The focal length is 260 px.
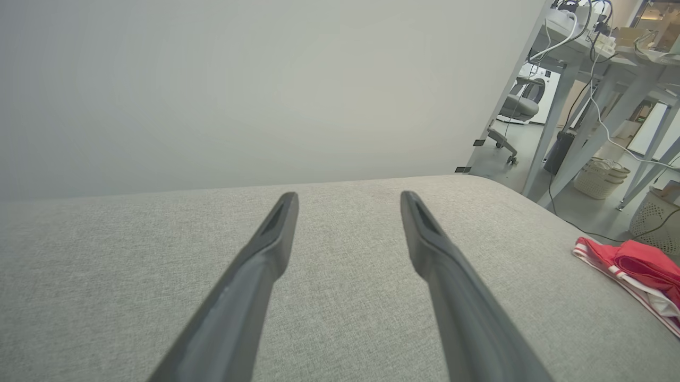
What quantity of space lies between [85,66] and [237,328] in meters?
0.53

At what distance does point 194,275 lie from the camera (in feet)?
0.69

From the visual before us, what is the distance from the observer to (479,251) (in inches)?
12.59

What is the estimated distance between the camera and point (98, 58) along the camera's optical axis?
38.1 centimetres

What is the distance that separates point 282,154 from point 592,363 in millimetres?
552

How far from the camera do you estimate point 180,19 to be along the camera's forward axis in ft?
1.29

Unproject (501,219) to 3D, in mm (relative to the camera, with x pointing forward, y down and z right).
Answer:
(412, 61, 261)

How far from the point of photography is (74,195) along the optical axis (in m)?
0.47

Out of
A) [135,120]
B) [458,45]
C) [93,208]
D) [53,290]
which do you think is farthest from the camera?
[458,45]

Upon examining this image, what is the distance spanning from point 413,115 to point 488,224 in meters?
0.34

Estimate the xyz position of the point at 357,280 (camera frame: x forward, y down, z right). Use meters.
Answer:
(0.240, 0.092, 0.017)

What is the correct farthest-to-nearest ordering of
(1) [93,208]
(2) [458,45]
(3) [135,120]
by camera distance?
(2) [458,45]
(3) [135,120]
(1) [93,208]

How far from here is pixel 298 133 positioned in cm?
56.3

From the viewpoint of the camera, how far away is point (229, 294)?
0.215 ft

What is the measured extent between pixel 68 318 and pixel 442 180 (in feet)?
1.79

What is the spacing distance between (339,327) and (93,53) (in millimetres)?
516

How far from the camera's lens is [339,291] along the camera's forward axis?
0.23 metres

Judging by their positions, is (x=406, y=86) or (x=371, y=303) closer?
(x=371, y=303)

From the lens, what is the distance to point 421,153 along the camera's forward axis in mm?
719

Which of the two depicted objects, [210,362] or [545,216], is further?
[545,216]

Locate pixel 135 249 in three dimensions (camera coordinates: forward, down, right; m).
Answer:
(0.221, 0.059, -0.178)

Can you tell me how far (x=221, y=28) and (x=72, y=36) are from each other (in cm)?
21.2

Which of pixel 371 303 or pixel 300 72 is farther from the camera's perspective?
pixel 300 72
